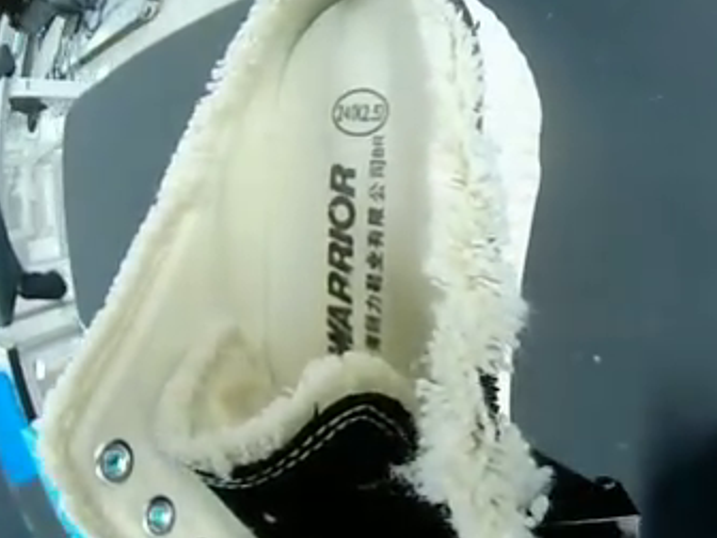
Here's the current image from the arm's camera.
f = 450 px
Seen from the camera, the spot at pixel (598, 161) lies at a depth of 0.249 m.
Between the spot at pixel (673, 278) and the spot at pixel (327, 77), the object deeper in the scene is the spot at pixel (673, 278).
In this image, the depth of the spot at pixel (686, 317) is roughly 0.237 m.
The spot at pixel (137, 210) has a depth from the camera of 0.464 m.
